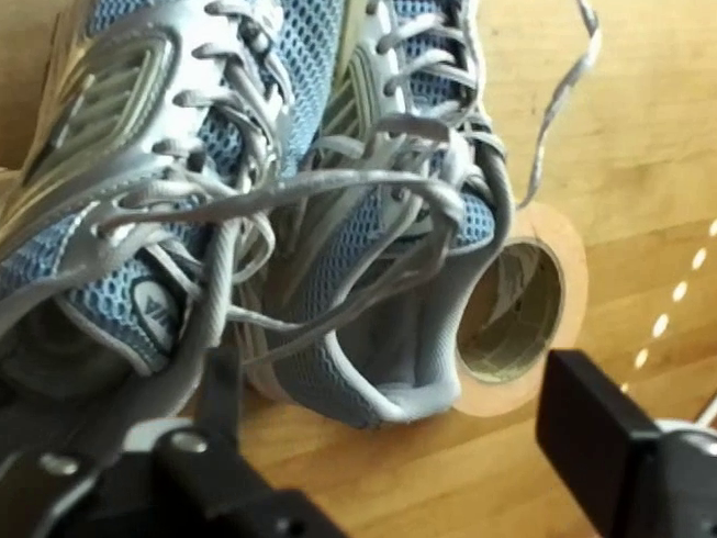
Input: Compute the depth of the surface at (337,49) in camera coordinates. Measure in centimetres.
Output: 29.5
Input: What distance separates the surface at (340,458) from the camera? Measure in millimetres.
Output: 461
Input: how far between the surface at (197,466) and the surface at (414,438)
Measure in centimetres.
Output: 39.1
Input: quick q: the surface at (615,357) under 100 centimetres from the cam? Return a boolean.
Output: True
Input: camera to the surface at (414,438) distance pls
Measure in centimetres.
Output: 49.2
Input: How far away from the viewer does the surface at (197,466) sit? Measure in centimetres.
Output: 11.2
